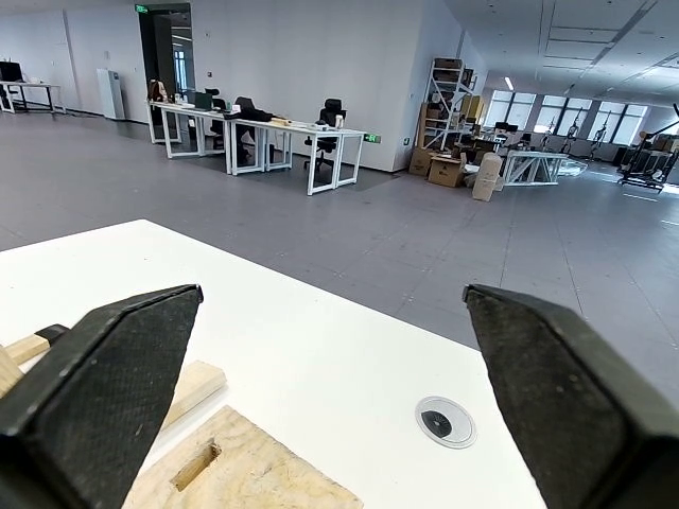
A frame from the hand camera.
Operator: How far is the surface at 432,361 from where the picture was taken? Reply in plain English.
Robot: Depth: 39.5 centimetres.
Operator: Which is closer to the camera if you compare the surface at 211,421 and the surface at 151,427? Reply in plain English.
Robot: The surface at 151,427 is the nearer one.
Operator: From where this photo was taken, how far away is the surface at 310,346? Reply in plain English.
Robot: The depth is 39.6 centimetres.
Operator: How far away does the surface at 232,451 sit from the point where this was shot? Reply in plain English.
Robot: Looks like 24.3 centimetres.
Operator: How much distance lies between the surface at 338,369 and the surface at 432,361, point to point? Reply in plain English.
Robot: About 11.9 centimetres.
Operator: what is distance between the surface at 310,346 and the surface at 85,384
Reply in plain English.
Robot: 34.7 centimetres
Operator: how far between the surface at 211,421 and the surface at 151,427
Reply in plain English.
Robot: The distance is about 21.6 centimetres.
